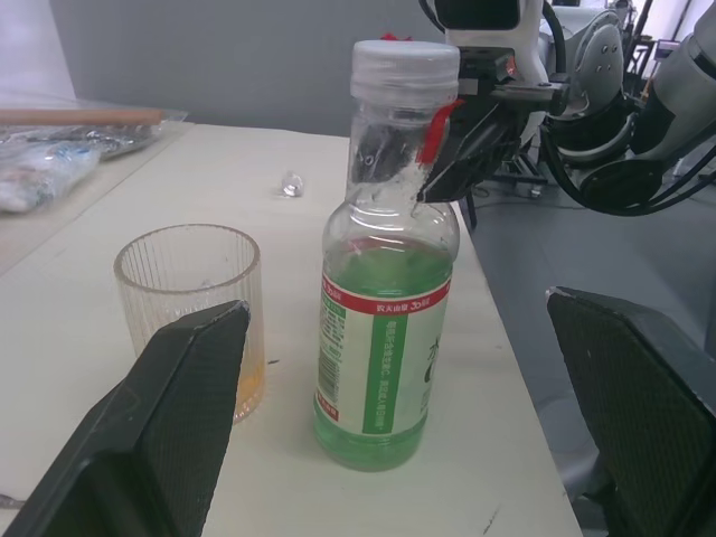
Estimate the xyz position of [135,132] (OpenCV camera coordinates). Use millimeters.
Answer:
(-292, -179, 577)

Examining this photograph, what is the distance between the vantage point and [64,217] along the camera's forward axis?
42.0 cm

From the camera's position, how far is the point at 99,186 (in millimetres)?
481

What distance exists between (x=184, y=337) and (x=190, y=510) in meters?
0.027

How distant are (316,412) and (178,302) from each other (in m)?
0.091

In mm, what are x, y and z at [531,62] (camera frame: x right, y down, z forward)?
(84, -99, 210)

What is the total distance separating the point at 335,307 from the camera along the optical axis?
18.7 cm

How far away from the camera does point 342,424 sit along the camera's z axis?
0.215 metres

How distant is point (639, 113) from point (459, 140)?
0.209 metres

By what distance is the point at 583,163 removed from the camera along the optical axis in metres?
0.338

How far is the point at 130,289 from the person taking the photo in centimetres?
19.0

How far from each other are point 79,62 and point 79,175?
45.6 cm

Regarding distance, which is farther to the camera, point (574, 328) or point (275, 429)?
point (275, 429)

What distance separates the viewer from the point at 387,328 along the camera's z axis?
182 millimetres

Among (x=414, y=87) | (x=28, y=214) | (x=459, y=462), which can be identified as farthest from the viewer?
(x=28, y=214)

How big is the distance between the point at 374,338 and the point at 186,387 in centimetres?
12.3

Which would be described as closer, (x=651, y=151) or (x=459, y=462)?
(x=459, y=462)

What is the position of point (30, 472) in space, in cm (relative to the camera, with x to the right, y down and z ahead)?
(-15.8, 9.9, 21.1)

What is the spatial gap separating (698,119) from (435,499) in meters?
0.287

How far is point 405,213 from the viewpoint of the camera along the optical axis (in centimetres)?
17.2

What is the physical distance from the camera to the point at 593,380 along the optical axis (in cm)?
8.1

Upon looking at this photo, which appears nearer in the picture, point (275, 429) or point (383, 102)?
point (383, 102)

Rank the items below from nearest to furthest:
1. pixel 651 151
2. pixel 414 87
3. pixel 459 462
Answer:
1. pixel 414 87
2. pixel 459 462
3. pixel 651 151
